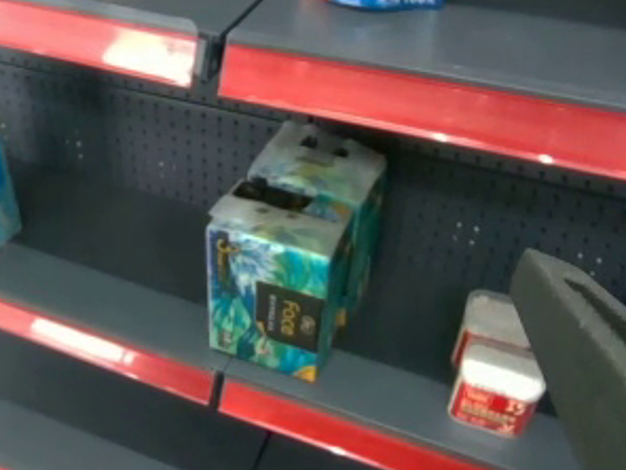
Prompt: The green box at x=297, y=246 is how far from the camera?
Response: about 67.8 centimetres

Prompt: Would the surface at x=385, y=267 be more than 39 centimetres from the camera in this shot? (yes/no)
Response: yes

Prompt: how far apart the green box at x=297, y=246 and the small jar at x=498, y=367
Response: about 24.6 centimetres

Prompt: For the surface at x=567, y=102 and the surface at x=356, y=386, whose distance to the camera is larger?
Response: the surface at x=356, y=386

Prompt: Between the surface at x=113, y=64 and the small jar at x=498, y=367, which is further from where the shot was taken?
Response: the small jar at x=498, y=367

Prompt: Pick the farther one: the surface at x=529, y=149 or the surface at x=388, y=191.
Response: the surface at x=388, y=191

Prompt: Say the depth of the surface at x=45, y=248.
Response: about 91.1 centimetres

